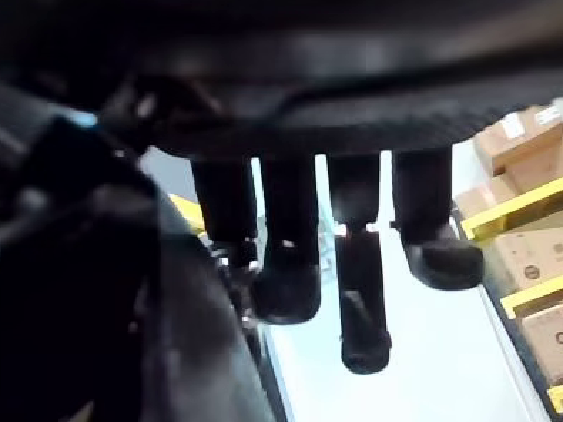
Judging from the image, how far is the spot at column 416, row 270 from the spot at column 257, row 301 in cm? Format: JSON
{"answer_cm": 5.1}
What's the distance to the spot at column 456, row 267 from the camera position in cm? Format: JSON
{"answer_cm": 12.8}
Please compute the straight-line distance between the spot at column 463, row 273 and the spot at column 143, row 395. Use cm. Format: JSON
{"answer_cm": 10.5}
How far does the spot at column 463, row 273 lie from the point of view of this shot in cm? Format: JSON
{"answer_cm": 12.8}
Estimate the camera's range to the spot at column 416, row 270. Use cm. Format: JSON
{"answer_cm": 13.0}
Depth comparison between the spot at column 143, row 395 and the spot at column 208, row 198: which is farther? Format: JSON
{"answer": "spot at column 208, row 198"}
Is the gap between the camera and the spot at column 257, row 301 smaller than 6 cm? Format: JSON
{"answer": false}
how far away is the spot at column 291, row 139 from the camera in this shot
Use cm. Format: JSON
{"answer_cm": 7.0}
